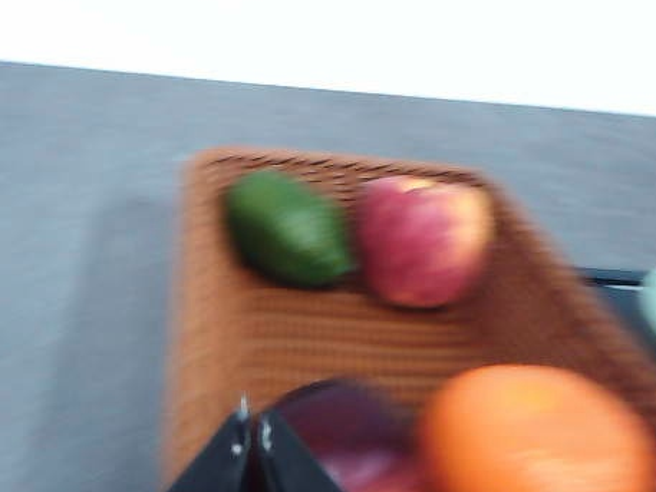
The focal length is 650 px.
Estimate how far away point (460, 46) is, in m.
0.704
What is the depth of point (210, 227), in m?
0.343
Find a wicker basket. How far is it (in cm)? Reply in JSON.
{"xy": [259, 339], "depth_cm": 34.0}
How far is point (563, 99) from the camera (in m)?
0.748
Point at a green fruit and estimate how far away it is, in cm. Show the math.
Location: (287, 231)
Opposite edges: (227, 194), (350, 269)
Span in the image = sqrt((350 - 227)^2 + (269 - 194)^2) = 144 px
Real span ≈ 8.2 cm
Depth = focal length * real span / span in the image = 650 * 8.2 / 144 = 37.0 cm
